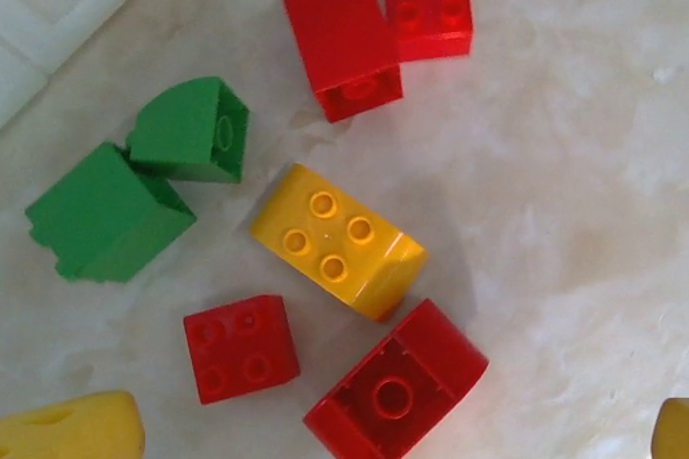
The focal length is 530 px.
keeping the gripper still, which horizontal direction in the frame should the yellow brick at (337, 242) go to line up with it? right
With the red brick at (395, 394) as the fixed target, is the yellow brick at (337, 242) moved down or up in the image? down
